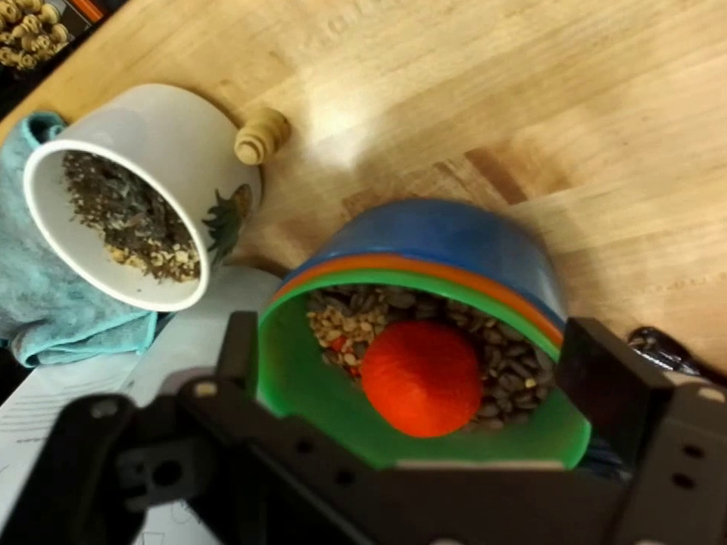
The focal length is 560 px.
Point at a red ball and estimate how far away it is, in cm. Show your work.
Pixel: (421, 378)
Opposite edges: (414, 321), (427, 437)
Span in pixels = √((427 − 414)² + (437 − 321)²) = 117 px
Physical span ≈ 4.3 cm
Depth = focal length × physical span / span in pixels = 560 × 4.3 / 117 = 20.6 cm
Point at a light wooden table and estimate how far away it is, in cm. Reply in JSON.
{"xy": [656, 166], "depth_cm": 17.3}
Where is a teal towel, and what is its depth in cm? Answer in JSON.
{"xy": [20, 249], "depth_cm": 32.0}
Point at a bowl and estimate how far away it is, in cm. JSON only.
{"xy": [308, 400], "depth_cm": 23.4}
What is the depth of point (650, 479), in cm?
8.3
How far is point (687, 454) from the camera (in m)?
0.089
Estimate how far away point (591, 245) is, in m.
0.200
